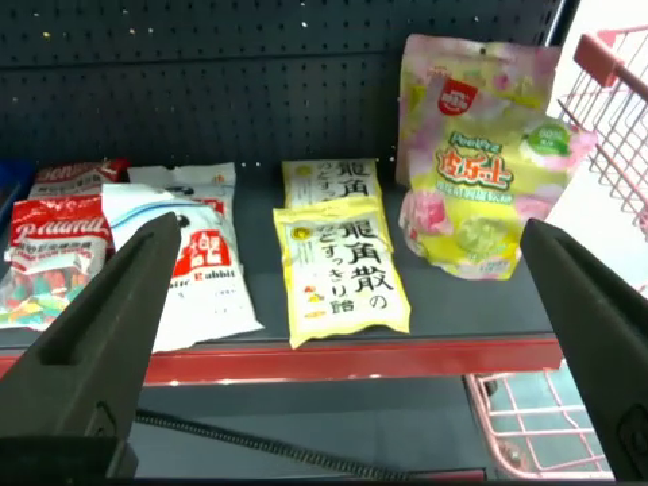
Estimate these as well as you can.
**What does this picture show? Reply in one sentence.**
It shows bags of candy lined up on a dark store-style shelf with a red front edge, seen between the two dark fingers of a gripper.

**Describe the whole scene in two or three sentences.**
Several packaged sweets stand on a dark shelf with a perforated back panel and a red front edge, including red, white, yellow and pink-green bags. Two dark gripper fingers reach in from the left and right sides. A pink wire basket or cart is partly visible on the right.

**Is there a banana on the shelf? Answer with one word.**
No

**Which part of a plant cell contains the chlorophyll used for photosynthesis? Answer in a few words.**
The chloroplasts

**From the camera, how far is the spot at pixel (573, 303)? Answer in a sentence.**
The distance between the lens and the spot at pixel (573, 303) is 104 mm.

